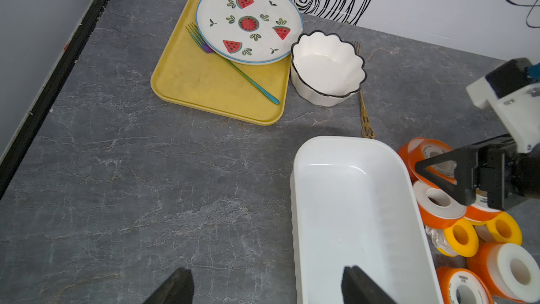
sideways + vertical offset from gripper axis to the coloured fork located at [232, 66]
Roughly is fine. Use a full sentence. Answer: The alignment correction needed for the coloured fork located at [232, 66] in the gripper's frame is 0.06m left and 0.06m up.
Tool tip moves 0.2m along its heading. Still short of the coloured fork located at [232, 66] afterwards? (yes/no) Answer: Yes
